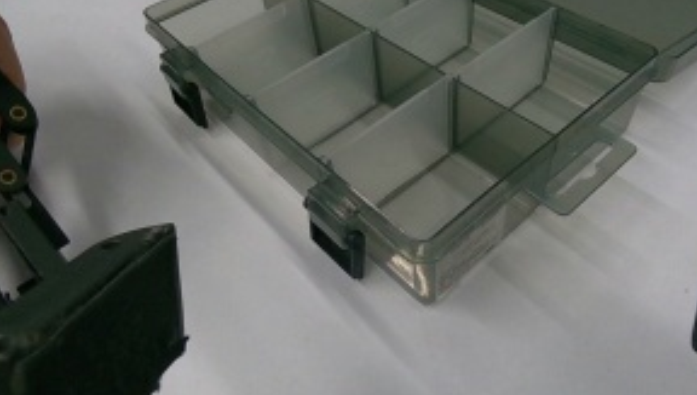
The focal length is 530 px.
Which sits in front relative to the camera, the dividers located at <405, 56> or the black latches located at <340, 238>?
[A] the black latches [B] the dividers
[A] the black latches
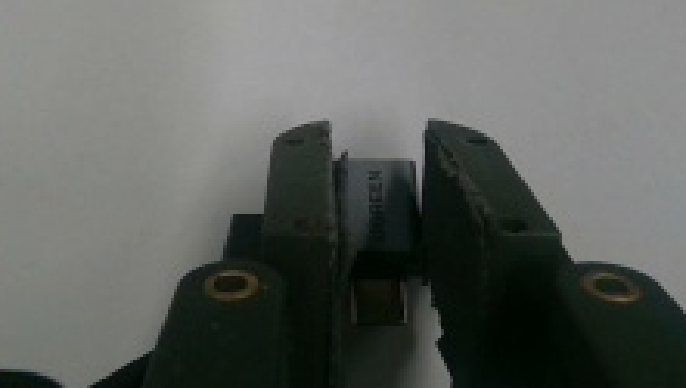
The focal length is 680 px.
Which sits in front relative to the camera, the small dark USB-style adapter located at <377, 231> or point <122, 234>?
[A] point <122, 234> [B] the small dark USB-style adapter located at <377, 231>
[B] the small dark USB-style adapter located at <377, 231>
